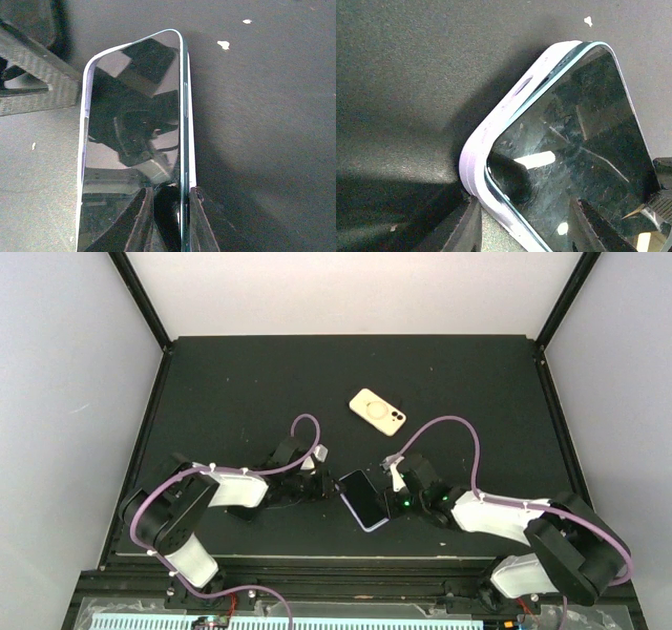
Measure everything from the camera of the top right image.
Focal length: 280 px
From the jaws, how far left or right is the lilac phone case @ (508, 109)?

left by 6mm

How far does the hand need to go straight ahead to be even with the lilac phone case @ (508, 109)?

~13mm

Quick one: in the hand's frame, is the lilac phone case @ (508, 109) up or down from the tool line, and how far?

up by 34mm

